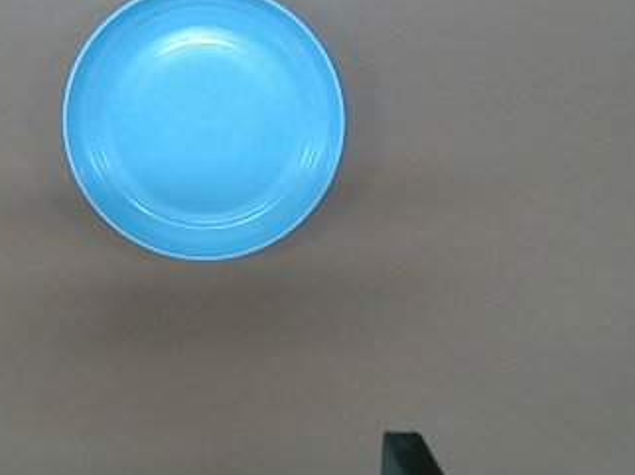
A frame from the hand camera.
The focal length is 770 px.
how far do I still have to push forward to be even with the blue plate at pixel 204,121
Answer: I'd say 0.39 m.
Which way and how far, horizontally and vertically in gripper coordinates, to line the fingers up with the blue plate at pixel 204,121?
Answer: Move the gripper 0.01 m to the right and 0.06 m up.
